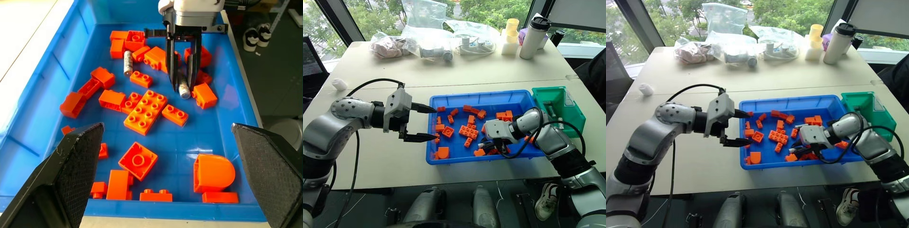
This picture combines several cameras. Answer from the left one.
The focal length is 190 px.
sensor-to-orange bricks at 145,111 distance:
22.6cm
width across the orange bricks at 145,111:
2.9cm
